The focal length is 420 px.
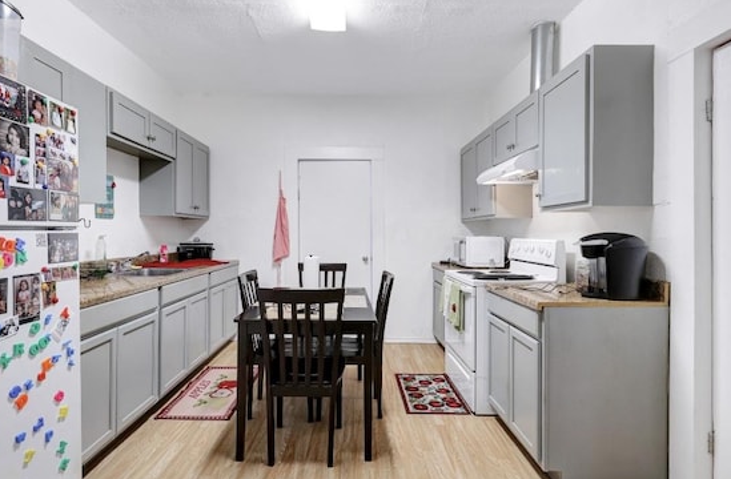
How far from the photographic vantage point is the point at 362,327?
2.24 meters

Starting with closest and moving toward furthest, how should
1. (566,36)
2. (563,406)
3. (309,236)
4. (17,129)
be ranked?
1. (17,129)
2. (563,406)
3. (566,36)
4. (309,236)

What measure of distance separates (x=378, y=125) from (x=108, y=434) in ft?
11.9

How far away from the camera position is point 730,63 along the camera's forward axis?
1709 millimetres

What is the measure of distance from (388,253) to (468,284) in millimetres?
1756

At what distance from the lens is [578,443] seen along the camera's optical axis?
1999mm

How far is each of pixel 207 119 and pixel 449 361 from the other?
3536 mm

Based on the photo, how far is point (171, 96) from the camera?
170 inches

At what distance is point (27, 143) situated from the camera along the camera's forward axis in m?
1.39

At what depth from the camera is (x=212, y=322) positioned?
3786 millimetres

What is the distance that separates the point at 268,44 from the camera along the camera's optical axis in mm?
3301

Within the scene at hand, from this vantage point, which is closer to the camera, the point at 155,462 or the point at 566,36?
the point at 155,462

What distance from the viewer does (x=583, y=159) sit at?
2.12 m

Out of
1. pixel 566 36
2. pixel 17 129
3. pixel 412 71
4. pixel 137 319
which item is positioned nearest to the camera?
pixel 17 129

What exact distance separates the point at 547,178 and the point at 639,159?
0.54 metres

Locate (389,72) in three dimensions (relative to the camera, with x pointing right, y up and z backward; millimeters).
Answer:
(221, 1555, -3898)

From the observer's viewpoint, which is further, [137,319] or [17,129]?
[137,319]

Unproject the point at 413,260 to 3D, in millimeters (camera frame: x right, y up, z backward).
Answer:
(524, -223, -4653)

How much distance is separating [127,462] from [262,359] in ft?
2.79

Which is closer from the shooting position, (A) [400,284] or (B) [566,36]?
(B) [566,36]

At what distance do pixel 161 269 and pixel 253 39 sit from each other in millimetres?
1985

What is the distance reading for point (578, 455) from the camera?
1998mm

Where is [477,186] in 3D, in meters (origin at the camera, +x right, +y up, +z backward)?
(1.05, 0.50, -3.98)
